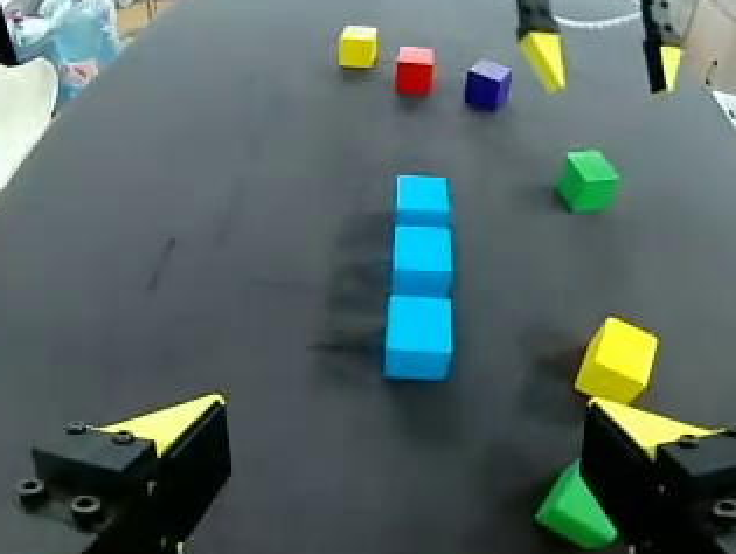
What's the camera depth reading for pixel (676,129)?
39.1cm.
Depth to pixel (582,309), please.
26.8cm.
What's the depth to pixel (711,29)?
148.5cm.
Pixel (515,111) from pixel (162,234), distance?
29.9cm.
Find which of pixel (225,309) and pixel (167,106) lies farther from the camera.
Pixel (167,106).
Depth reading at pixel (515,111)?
39.2cm.
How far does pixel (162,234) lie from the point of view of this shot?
29.8cm.
